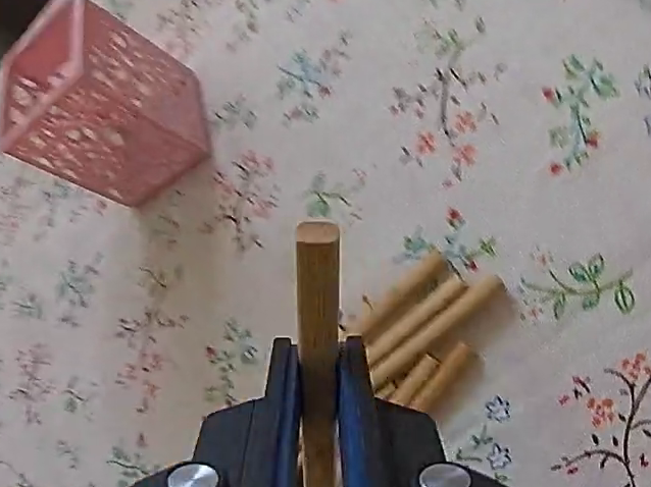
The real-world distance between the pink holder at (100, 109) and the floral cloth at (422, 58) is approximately 16 centimeters.
